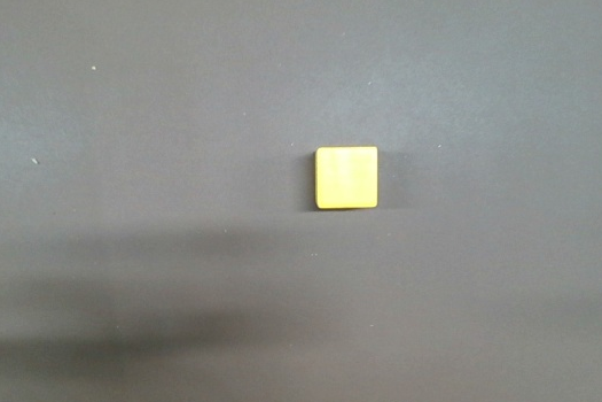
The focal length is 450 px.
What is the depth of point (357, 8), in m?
0.381
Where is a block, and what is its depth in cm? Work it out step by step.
Location: (348, 178)
Opposite edges: (314, 178), (378, 178)
Size in the image = 378 − 314 = 64 px
True size ≈ 5.2 cm
Distance from the camera = focal length × true size ÷ size in the image = 450 × 5.2 ÷ 64 = 36.6 cm
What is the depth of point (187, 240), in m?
0.423
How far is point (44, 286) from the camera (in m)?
0.436
